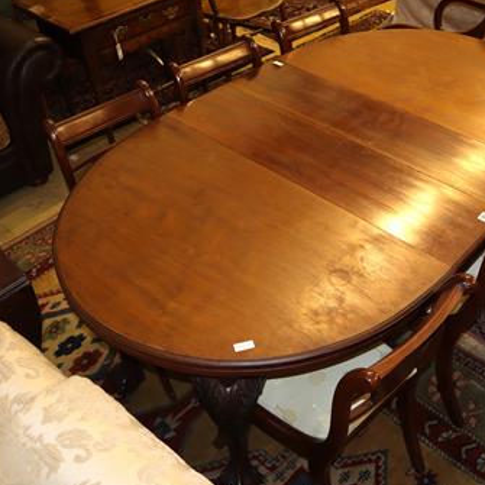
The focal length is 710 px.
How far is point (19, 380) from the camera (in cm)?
152.6
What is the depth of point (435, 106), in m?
2.280
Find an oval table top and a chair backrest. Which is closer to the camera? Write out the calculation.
Oval table top: pixel (306, 203), depth ~ 193.7 cm
Chair backrest: pixel (395, 362), depth ~ 153.7 cm
Compare the depths: 153.7 < 193.7
Closer to the camera: chair backrest
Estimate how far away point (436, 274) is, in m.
1.741
